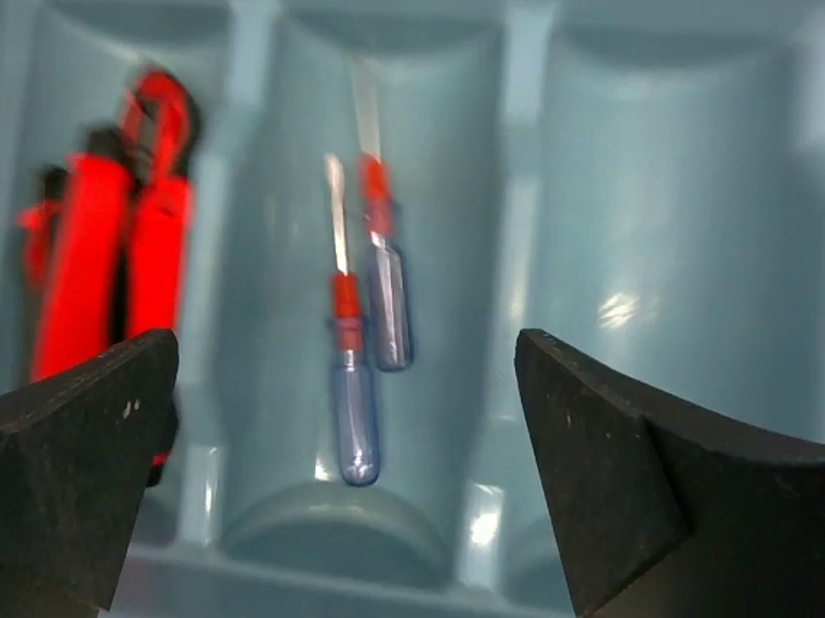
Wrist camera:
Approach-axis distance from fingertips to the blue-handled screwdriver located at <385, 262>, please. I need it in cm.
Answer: around 9.9 centimetres
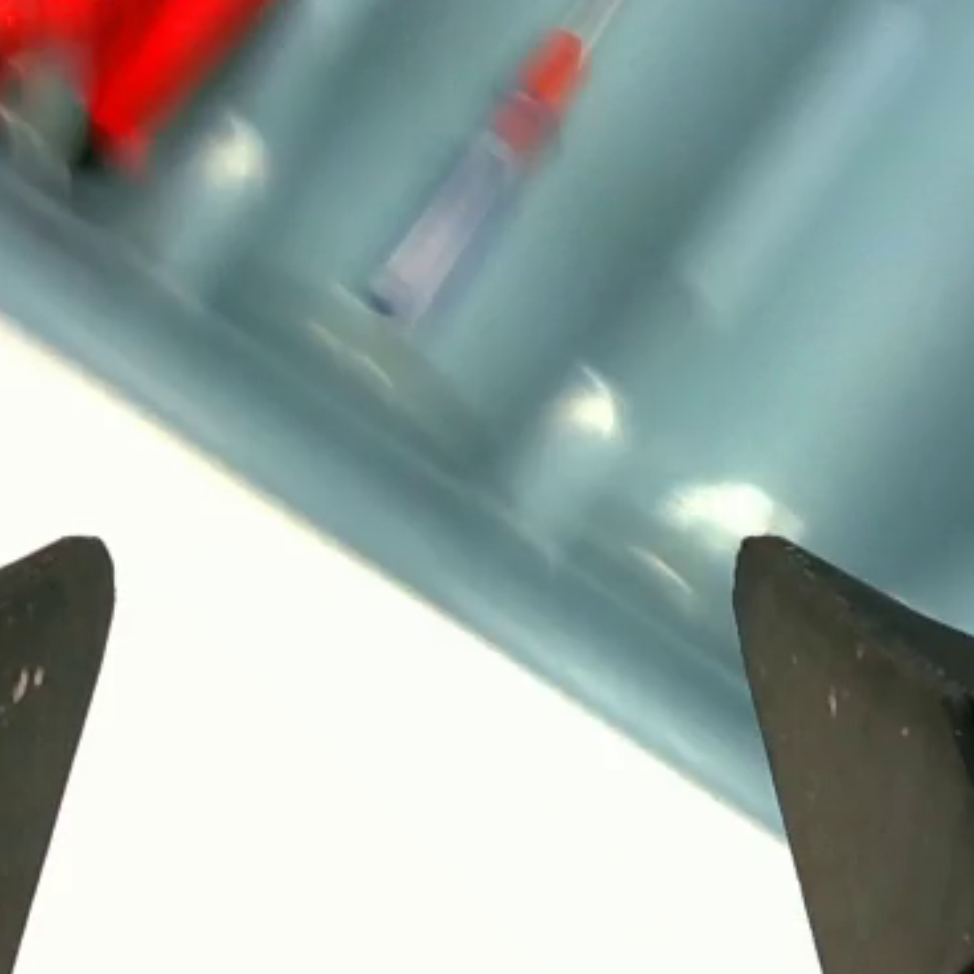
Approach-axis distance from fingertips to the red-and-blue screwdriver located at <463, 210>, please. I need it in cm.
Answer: around 18.8 centimetres
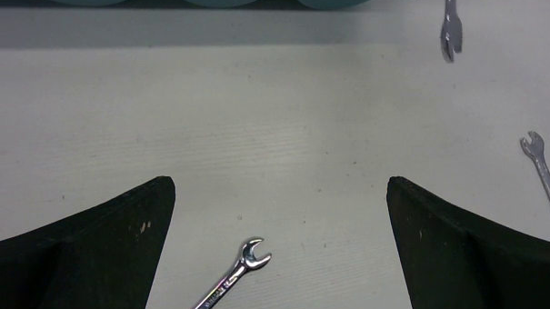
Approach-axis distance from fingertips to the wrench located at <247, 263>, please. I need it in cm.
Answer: around 4.3 centimetres
